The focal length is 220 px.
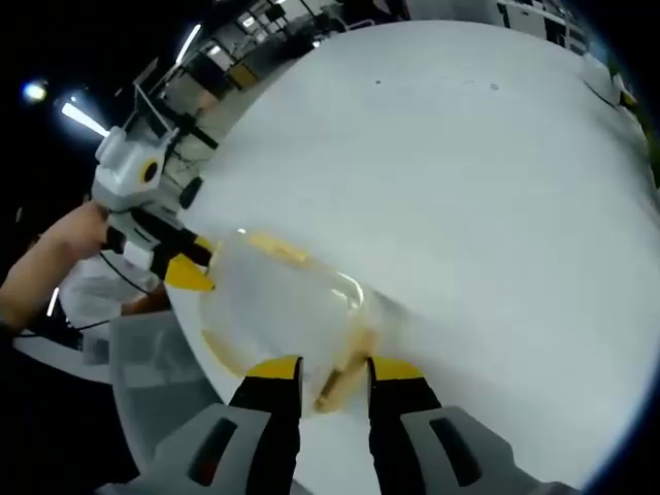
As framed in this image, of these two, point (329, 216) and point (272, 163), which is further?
point (272, 163)

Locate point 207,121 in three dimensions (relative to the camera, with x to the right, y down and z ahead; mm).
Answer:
(-2745, -2915, 3558)

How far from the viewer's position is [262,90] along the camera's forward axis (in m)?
2.82

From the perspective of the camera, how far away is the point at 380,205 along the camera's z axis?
0.22 metres

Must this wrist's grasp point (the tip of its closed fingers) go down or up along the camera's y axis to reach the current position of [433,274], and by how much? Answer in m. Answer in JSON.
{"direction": "up", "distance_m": 0.037}

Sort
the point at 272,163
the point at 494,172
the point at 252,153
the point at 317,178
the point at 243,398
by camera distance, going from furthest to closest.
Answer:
1. the point at 252,153
2. the point at 272,163
3. the point at 317,178
4. the point at 494,172
5. the point at 243,398

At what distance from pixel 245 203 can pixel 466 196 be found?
327 millimetres

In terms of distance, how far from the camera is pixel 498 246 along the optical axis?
0.15 m

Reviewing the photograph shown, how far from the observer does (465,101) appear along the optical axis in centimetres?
21.1

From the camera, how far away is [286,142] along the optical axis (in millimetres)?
359

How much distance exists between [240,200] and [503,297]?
400mm

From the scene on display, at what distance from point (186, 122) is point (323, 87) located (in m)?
0.60

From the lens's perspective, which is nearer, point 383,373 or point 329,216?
point 383,373

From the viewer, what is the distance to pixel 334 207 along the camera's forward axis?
0.25 metres

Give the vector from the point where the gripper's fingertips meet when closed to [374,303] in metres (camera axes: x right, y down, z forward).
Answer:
(0.026, -0.011, 0.063)

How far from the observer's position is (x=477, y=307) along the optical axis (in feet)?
0.48

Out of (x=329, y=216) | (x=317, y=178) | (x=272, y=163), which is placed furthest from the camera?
(x=272, y=163)

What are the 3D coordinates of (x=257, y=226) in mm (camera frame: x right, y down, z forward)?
(-112, -41, 309)

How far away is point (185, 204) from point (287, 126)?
35.4 centimetres

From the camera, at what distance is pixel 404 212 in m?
0.21

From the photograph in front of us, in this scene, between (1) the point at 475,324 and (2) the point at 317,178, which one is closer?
(1) the point at 475,324

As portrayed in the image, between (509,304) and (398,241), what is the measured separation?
0.12m

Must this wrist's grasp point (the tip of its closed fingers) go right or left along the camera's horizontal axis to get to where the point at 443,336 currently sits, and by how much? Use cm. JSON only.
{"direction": "right", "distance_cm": 7.9}

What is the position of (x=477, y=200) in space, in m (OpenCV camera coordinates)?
(0.139, -0.051, 0.172)

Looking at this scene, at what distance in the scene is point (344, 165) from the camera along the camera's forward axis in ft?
0.87

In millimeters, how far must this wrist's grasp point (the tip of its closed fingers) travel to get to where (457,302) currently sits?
97

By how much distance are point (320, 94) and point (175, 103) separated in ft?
17.64
